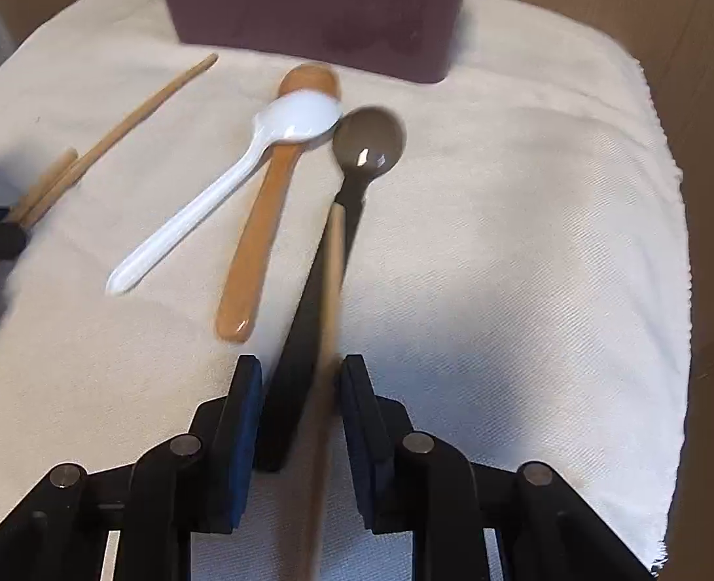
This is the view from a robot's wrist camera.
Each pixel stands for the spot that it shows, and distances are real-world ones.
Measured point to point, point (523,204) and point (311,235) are 3.4 in apart.
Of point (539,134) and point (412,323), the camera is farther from point (539,134).
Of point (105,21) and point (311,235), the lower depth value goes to point (311,235).
